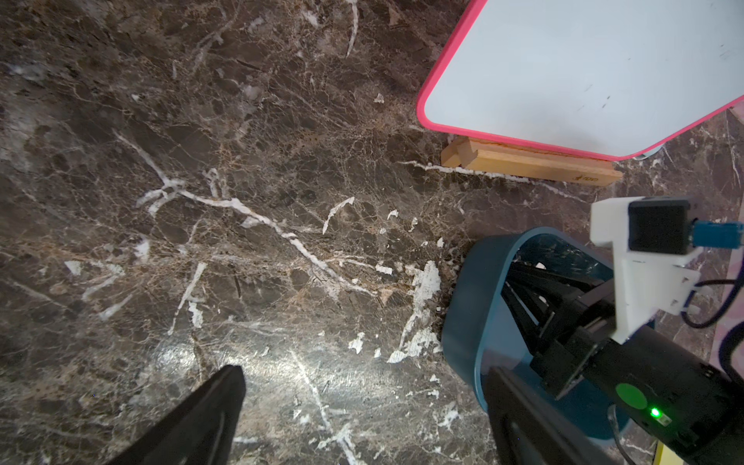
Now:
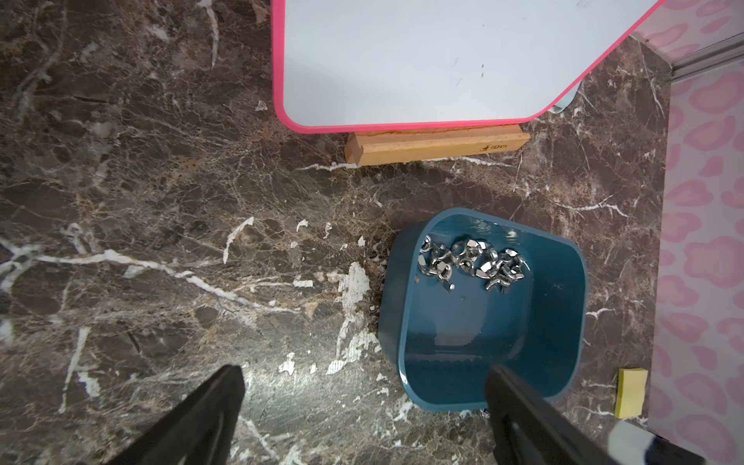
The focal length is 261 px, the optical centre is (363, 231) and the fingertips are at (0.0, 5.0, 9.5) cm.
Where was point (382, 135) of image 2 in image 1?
[492, 145]
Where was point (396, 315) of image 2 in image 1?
[464, 321]
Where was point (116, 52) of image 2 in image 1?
[275, 29]
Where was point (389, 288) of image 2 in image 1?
[458, 294]
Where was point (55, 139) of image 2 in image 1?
[215, 93]
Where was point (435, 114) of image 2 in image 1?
[545, 135]
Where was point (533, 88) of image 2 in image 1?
[644, 128]
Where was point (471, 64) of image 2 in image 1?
[601, 93]
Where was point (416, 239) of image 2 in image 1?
[508, 249]
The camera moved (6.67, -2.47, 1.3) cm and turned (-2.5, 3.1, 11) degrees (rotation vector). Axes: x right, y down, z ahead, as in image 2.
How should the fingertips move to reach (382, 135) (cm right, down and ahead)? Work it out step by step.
Match in image 1: (492, 145)
Lens distortion: small
With the camera's turn undone = (492, 145) rotated by (2.5, -3.1, -11) degrees = (457, 113)
Shift in x = 457 - 382 = 75 px
Pixels from centre = 457 - 363 = 94 px
Depth = (focal length · move right - pixels from centre · move ahead) / shift = (261 · 6.67 - 94 · 1.3) / 75 = (1740.87 - 122.2) / 75 = 1618.67 / 75 = 21.6 cm
Right of the camera ≈ 1.6 cm
Down from the camera ≈ -7.5 cm
From the fingertips = (right, down, depth) - fingertips = (1.6, -7.5, 21.6) - (0.0, 5.0, 9.5) = (1.6, -12.5, 12.1) cm
If I closed now, would that point be between the fingertips? no
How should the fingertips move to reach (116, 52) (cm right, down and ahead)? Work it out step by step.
Match in image 1: (275, 29)
Lens distortion: small
With the camera's turn undone = (275, 29) rotated by (2.5, -3.1, -11) degrees = (215, 28)
Shift in x = 215 - 116 = 99 px
Pixels from centre = 215 - 363 = -148 px
Depth = (focal length · move right - pixels from centre · move ahead) / shift = (261 · 6.67 - (-148) · 1.3) / 99 = (1740.87 - (-192.4)) / 99 = 1933.27 / 99 = 19.5 cm
Right of the camera ≈ -18.5 cm
Down from the camera ≈ -12.7 cm
From the fingertips = (right, down, depth) - fingertips = (-18.5, -12.7, 19.5) - (0.0, 5.0, 9.5) = (-18.5, -17.7, 10.0) cm
If I closed now, would that point be between the fingertips? no
